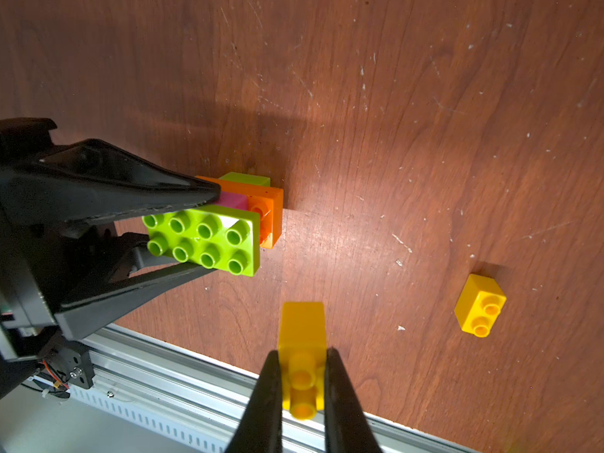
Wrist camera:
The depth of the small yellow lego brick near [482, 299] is 0.16 meters.
